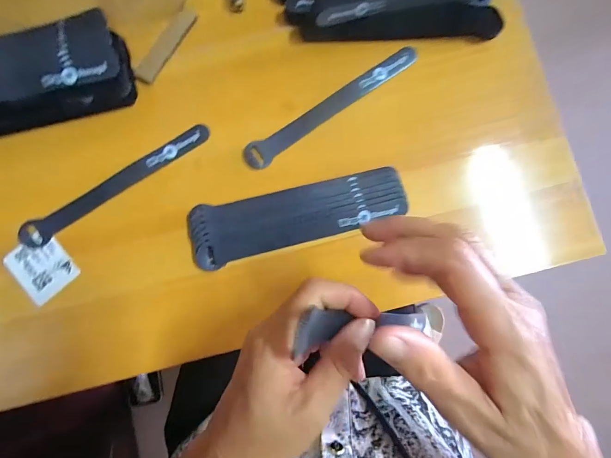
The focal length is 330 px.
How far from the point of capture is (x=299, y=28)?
345mm

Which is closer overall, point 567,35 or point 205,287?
point 205,287

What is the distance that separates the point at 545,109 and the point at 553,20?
1.552 metres

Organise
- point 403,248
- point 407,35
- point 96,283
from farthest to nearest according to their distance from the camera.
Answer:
point 407,35 → point 96,283 → point 403,248

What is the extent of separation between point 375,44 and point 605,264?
1573mm

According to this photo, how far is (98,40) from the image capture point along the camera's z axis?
0.304m

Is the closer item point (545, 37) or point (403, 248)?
point (403, 248)

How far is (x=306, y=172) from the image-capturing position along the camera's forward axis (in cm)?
36.8

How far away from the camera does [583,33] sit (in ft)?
4.402

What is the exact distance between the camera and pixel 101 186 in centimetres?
32.2

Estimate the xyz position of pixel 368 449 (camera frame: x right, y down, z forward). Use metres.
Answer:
(0.048, 0.170, 0.253)

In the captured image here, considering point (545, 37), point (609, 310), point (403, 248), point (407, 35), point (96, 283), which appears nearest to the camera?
point (403, 248)

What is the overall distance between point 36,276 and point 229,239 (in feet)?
0.616

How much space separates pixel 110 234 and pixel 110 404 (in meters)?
0.542

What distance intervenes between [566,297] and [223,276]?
5.678ft

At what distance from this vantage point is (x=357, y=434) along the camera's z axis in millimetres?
267

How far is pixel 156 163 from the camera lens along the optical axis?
323 millimetres

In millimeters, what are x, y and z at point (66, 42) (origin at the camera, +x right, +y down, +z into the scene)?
(-220, -172, 303)

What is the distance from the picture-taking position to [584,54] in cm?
138.6

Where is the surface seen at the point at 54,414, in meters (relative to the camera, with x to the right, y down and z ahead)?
(-0.428, 0.317, 0.562)

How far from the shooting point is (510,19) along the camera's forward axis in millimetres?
323

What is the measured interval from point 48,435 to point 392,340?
684mm
